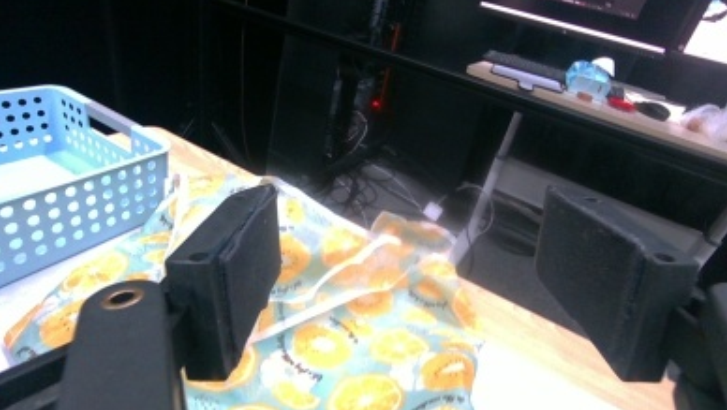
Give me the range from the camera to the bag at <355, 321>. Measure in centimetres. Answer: ~36.1 cm.
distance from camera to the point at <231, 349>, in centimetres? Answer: ~7.5 cm.
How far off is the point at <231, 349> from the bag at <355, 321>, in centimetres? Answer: ~29.6 cm.
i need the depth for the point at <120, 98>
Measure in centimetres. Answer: ~131.5 cm.
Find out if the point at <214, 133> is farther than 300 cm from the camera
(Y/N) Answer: N.
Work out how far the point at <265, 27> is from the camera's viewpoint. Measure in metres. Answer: ~1.223 m.
